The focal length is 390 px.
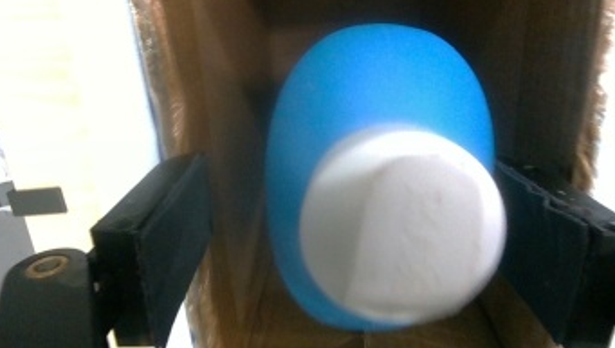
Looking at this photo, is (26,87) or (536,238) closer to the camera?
(536,238)

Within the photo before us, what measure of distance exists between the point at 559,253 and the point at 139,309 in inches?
2.92

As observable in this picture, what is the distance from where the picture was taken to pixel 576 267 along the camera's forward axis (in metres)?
0.066

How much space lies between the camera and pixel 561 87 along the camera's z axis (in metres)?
0.091

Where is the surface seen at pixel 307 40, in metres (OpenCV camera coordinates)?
(0.000, -0.080, 0.234)

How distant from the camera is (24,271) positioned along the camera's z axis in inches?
2.42

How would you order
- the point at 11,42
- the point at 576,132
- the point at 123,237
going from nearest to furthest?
the point at 123,237 → the point at 576,132 → the point at 11,42

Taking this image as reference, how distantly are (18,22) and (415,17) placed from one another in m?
0.262

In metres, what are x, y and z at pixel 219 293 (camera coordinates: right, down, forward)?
(-0.025, 0.034, 0.111)

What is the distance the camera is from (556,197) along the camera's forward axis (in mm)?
73

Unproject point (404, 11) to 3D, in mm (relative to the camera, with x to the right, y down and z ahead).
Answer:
(56, -94, 224)

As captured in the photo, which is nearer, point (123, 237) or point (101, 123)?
point (123, 237)

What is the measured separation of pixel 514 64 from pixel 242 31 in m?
0.107

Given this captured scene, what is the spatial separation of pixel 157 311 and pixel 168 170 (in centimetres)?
2.8

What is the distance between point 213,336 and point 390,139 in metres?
0.083

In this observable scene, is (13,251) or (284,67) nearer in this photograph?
(284,67)

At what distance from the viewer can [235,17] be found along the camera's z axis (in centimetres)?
15.3

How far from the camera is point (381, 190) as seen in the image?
0.198 ft

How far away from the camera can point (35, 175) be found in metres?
0.299

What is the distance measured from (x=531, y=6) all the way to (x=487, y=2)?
0.096 ft

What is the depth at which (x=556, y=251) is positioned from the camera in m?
0.071

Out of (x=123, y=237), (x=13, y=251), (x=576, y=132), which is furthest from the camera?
(x=13, y=251)

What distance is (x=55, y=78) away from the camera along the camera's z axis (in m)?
0.271
